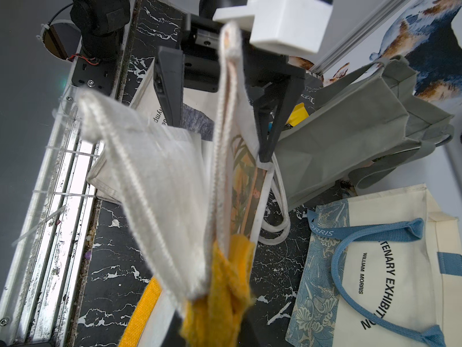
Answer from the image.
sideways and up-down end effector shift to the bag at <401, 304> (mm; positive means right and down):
[294, 215]
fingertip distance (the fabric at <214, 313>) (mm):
35
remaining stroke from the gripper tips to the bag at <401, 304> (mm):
128
